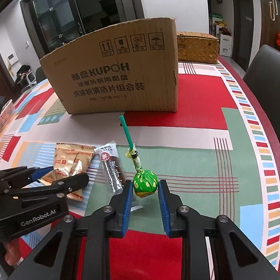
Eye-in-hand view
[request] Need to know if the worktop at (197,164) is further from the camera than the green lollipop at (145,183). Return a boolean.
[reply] True
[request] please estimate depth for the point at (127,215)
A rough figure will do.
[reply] The point at (127,215) sits about 8 cm away.
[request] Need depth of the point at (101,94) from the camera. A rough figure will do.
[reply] Its depth is about 21 cm.
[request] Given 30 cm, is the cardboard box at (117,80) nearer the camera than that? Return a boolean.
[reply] True
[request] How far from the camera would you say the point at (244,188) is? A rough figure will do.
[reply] Roughly 12 cm from the viewpoint.
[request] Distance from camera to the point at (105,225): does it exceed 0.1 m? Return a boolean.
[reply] False
